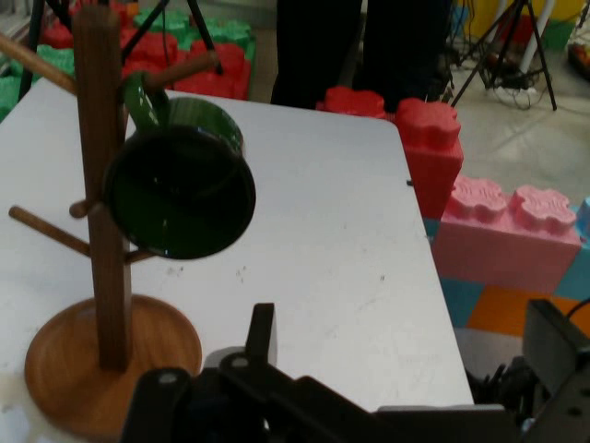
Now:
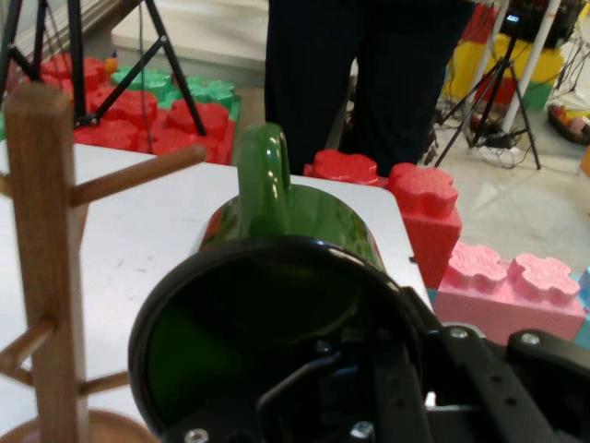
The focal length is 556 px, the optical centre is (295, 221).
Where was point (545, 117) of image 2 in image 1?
[565, 57]
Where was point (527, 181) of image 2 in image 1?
[542, 122]
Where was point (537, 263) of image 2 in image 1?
[537, 195]
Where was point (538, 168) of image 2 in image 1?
[554, 109]
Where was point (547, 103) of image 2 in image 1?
[568, 43]
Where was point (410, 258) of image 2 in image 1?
[408, 182]
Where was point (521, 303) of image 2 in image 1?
[519, 232]
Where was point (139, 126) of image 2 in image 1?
[161, 67]
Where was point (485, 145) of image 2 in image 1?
[501, 86]
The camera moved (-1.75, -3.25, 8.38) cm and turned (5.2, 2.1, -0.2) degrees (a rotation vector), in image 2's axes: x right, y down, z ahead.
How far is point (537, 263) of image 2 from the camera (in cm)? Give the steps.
Same point in image 1: (537, 195)
Lens distortion: small
Corrected for the turn = (537, 195) rotated by (-5.2, -2.1, 0.2) degrees = (513, 246)
Shift in x = 513 − 537 = -24 px
Pixels from centre = 513 − 295 = 218 px
Depth = (focal length × move right − pixels from centre × move ahead) ÷ shift = (556 × (-1.75) − 218 × 8.38) ÷ (-24) = (-973 − 1826.84) ÷ (-24) = -2799.84 ÷ (-24) = 116.7 cm
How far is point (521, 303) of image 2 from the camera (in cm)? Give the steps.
Same point in image 1: (519, 232)
Lens distortion: small
Corrected for the turn = (519, 232) rotated by (-5.2, -2.1, 0.2) degrees = (497, 283)
Shift in x = 497 − 521 = -24 px
Pixels from centre = 497 − 295 = 202 px
Depth = (focal length × move right − pixels from centre × move ahead) ÷ shift = (556 × (-1.75) − 202 × 8.38) ÷ (-24) = (-973 − 1692.76) ÷ (-24) = -2665.76 ÷ (-24) = 111.1 cm
